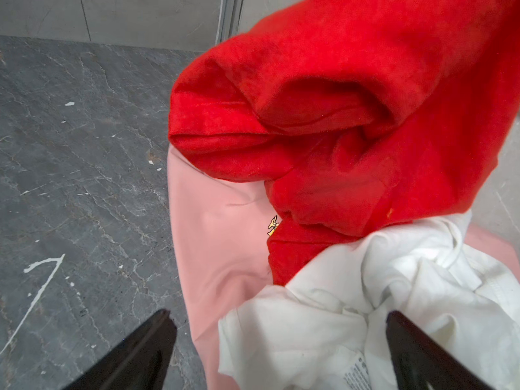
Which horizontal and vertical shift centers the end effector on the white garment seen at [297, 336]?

Right: 1.3 centimetres, then down: 6.5 centimetres.

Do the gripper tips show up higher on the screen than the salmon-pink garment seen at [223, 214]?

Nope.

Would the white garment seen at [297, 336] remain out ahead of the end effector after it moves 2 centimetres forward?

Yep.

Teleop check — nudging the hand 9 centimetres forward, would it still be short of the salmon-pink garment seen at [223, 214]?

Yep.

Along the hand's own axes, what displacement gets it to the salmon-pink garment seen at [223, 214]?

Left: 6.4 centimetres, then down: 4.6 centimetres, then forward: 15.7 centimetres.

